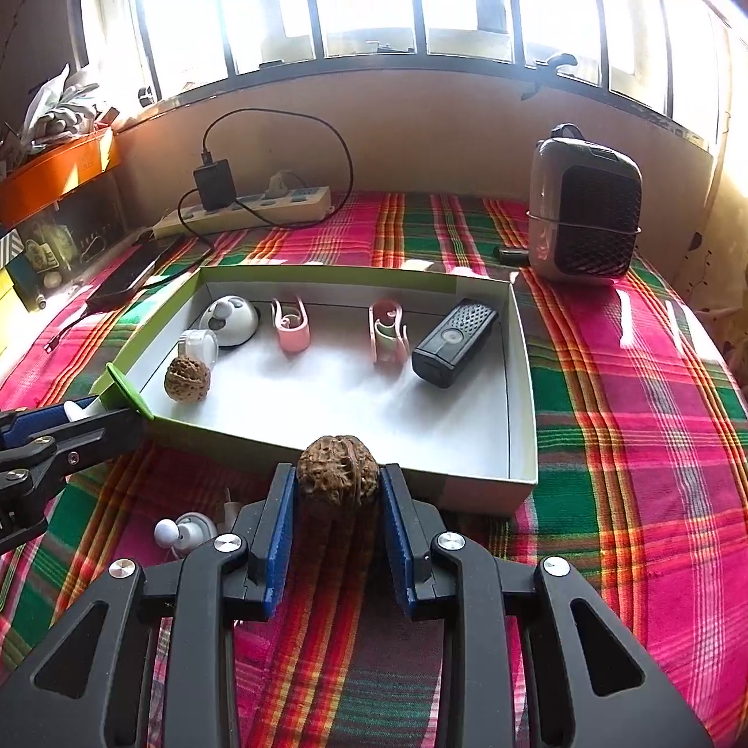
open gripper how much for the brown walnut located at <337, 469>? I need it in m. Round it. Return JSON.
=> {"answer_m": 0.03}
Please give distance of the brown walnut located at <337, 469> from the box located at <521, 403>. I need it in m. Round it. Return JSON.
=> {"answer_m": 0.11}
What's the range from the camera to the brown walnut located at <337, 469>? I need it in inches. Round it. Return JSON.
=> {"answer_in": 4}
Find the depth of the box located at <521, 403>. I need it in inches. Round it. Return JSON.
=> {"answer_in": 6}
